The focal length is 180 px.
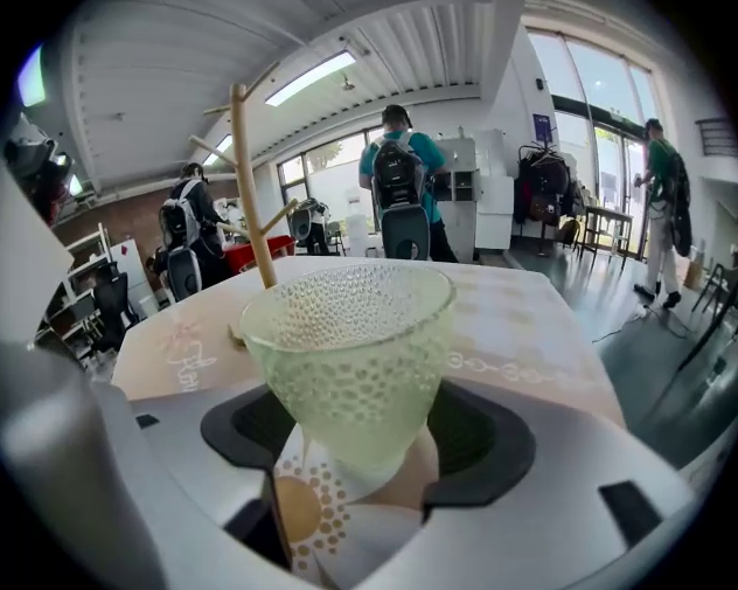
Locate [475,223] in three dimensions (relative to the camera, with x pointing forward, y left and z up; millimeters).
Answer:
(2195, -1524, 1008)

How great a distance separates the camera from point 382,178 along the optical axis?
1027 mm

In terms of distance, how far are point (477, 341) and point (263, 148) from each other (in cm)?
521.2

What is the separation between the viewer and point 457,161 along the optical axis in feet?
6.286

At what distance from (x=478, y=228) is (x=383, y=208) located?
5.963 feet

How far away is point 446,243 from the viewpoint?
1241 mm

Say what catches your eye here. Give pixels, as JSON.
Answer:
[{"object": "cup", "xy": [345, 335]}]

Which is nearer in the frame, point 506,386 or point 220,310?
point 506,386

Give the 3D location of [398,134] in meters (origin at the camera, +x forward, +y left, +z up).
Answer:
(0.938, -0.206, 1.080)

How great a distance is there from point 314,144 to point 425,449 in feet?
15.100

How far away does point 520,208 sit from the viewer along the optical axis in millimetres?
1948

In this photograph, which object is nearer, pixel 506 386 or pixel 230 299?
pixel 506 386

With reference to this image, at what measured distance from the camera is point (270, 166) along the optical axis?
348.4 centimetres

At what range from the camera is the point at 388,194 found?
1094mm

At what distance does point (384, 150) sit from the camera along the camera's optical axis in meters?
0.913

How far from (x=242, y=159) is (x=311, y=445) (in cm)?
29.9

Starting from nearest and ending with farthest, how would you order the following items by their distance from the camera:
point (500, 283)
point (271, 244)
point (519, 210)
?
1. point (500, 283)
2. point (271, 244)
3. point (519, 210)

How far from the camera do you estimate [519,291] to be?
23.5 centimetres
